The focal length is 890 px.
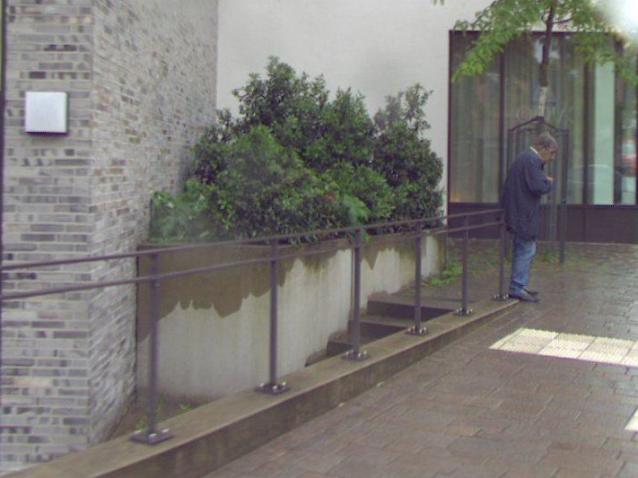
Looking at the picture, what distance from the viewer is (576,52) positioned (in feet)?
47.5

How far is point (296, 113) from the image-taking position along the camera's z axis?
10.5 metres

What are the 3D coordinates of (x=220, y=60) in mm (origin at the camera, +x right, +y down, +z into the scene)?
(-1580, -2724, 13923)

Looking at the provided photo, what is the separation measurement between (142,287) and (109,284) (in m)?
1.10

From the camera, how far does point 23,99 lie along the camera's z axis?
593 centimetres

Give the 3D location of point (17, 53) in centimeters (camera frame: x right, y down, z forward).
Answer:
(-206, -121, 592)

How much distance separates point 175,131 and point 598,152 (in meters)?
7.86

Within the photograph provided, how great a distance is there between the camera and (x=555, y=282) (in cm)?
974

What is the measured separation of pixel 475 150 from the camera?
14527mm

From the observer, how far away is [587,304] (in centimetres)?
860

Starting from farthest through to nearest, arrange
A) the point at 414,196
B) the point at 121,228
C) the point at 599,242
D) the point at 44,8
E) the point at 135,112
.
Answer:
the point at 599,242 > the point at 414,196 > the point at 135,112 > the point at 121,228 > the point at 44,8

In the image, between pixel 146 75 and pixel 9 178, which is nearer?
pixel 9 178

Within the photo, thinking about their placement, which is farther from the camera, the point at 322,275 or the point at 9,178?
the point at 322,275

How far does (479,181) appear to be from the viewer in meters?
14.6

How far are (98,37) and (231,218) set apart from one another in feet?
7.53

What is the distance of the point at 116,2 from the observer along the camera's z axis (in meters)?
6.52

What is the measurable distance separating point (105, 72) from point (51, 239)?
119cm

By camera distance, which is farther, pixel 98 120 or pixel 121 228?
pixel 121 228

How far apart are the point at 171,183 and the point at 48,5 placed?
3618mm

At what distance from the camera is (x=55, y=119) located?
5891 mm

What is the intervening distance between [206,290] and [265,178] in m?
1.16

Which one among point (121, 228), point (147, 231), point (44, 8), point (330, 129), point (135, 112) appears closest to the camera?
point (44, 8)

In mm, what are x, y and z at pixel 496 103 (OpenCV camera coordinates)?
(2890, -2145, 14536)
